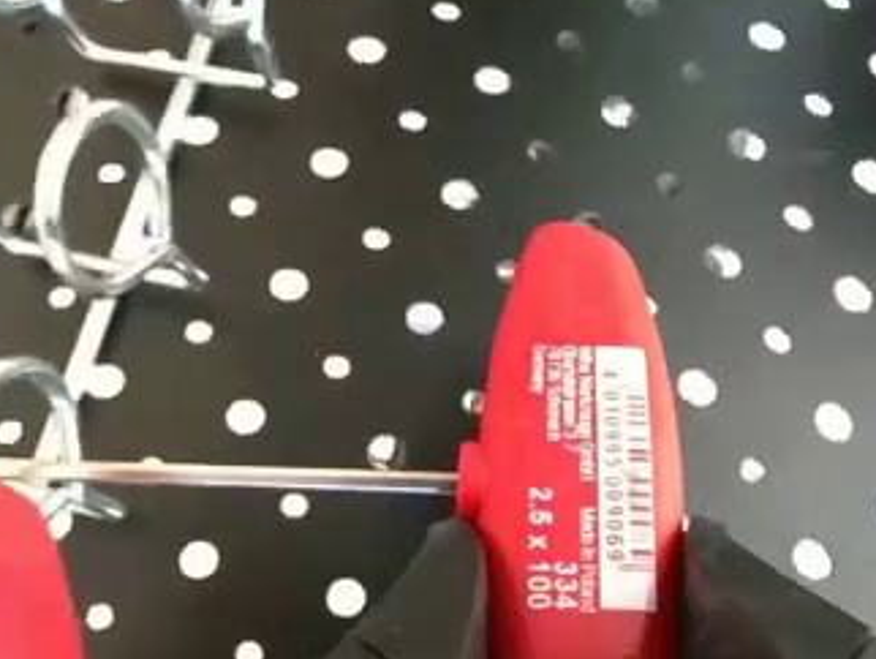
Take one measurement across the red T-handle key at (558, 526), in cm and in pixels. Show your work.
Real size ≈ 2.3 cm
Edge pixels: (474, 526), (684, 526)
Apparent size = 684 − 474 = 210 px
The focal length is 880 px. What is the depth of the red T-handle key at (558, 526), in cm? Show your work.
Distance from the camera = focal length × real size ÷ apparent size = 880 × 2.3 ÷ 210 = 9.6 cm
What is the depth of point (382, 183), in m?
0.168
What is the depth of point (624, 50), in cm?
17.8
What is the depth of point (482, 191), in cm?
16.8
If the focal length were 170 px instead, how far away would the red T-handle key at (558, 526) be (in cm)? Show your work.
Distance from the camera = focal length × real size ÷ apparent size = 170 × 2.3 ÷ 210 = 1.9 cm
